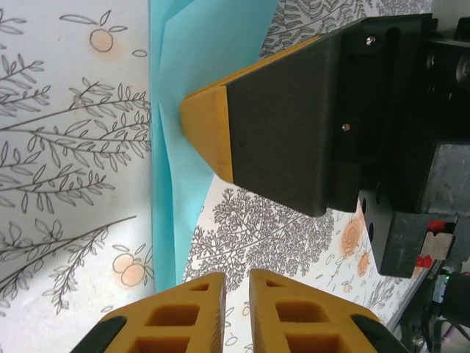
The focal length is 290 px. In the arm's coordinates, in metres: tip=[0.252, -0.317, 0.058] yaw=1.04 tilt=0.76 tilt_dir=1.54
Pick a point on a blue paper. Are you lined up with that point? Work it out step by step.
Blue paper: pixel (206, 40)
Where the gripper would land if it went straight down: (168, 245)
Error right in the image ≈ 0.022 m
Error up in the image ≈ 0.093 m
Image right, in the arm's axes = (cos(yaw), sin(yaw)) = (cos(1.04), sin(1.04)) = (0.506, 0.862)
Image up, in the arm's axes = (-sin(yaw), cos(yaw)) = (-0.862, 0.506)
Move = error right · image right + error up · image up = 0.022 · (0.506, 0.862) + 0.093 · (-0.862, 0.506) = (-0.069, 0.066) m
New position = tip + move = (0.252, -0.317) + (-0.069, 0.066) = (0.183, -0.251) m
Distance to move = √((-0.069)² + 0.066²) = 0.095 m
Lined up (within 0.02 m)? 0.095 ≥ 0.02, so no
